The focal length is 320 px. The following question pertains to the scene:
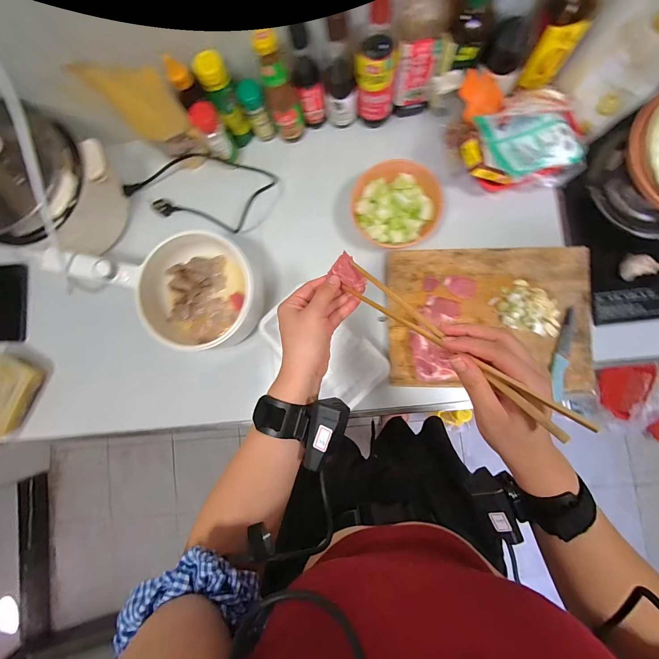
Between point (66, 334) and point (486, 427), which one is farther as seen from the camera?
point (66, 334)

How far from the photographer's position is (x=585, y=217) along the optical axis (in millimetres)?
602

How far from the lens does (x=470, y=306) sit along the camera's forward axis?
0.547 m

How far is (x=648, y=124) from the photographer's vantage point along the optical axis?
47.0 centimetres

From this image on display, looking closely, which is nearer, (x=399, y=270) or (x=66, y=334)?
(x=399, y=270)

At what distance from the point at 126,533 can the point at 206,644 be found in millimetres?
1516

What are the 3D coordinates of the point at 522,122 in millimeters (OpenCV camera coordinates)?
(297, -318, 495)

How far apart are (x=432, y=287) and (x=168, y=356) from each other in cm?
55.8

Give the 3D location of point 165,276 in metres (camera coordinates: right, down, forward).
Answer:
(-0.294, -0.094, 0.577)

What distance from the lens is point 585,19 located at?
455mm

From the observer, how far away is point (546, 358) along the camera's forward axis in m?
0.529

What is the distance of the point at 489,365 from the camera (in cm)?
26.6

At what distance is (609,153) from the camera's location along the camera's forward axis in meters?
0.553

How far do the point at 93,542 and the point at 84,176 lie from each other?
5.023ft

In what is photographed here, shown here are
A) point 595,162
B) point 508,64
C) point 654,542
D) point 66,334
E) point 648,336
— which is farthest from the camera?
point 654,542

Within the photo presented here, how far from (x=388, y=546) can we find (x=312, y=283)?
0.911 feet

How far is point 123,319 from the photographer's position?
0.665m

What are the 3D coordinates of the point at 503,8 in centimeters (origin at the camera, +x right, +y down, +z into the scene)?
(23.8, -44.1, 44.1)

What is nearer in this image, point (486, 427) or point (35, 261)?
point (486, 427)

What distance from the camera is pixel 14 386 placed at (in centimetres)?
58.6

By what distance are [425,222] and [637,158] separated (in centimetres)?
31.2

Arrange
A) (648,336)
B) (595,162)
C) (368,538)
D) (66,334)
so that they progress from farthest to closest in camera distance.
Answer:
(648,336) → (66,334) → (595,162) → (368,538)

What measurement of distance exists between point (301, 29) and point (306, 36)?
1.2 cm
